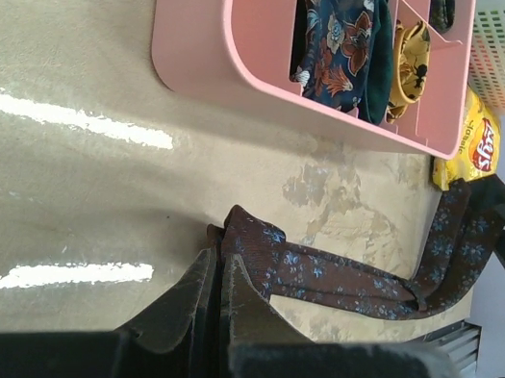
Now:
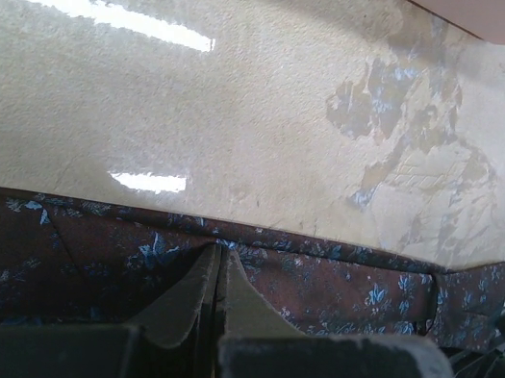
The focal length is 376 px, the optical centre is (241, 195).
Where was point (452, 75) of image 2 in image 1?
[351, 169]
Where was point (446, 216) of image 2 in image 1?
[365, 256]
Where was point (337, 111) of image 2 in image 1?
[288, 192]
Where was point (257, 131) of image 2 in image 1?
[249, 204]
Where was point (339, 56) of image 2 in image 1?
[286, 164]
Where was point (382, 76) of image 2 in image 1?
[310, 172]
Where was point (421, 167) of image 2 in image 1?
[342, 223]
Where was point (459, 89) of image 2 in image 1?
[357, 176]
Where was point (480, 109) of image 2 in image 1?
[374, 186]
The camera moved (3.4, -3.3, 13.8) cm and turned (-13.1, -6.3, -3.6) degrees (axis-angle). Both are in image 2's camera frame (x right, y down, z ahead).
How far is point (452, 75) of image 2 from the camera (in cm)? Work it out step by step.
Match in image 1: (351, 169)
Lens distortion: small
Without the rotation = (351, 169) rotated by (13.1, 6.3, 3.6) degrees = (408, 86)
Parallax in x = 408 - 452 = -44 px
Pixels from centre = 408 - 241 = 167 px
Depth = (focal length · move right - pixels from centre · move ahead) / parallax = (376 · 3.4 - 167 · 13.8) / (-44) = (1278.4 - 2304.6) / (-44) = -1026.2 / (-44) = 23.3 cm
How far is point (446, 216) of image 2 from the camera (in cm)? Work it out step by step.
Match in image 1: (365, 256)
Lens distortion: small
Without the rotation = (365, 256) rotated by (13.1, 6.3, 3.6) degrees = (409, 179)
Parallax in x = 409 - 446 = -37 px
Pixels from centre = 409 - 241 = 168 px
Depth = (focal length · move right - pixels from centre · move ahead) / parallax = (376 · 3.4 - 168 · 13.8) / (-37) = (1278.4 - 2318.4) / (-37) = -1040 / (-37) = 28.1 cm
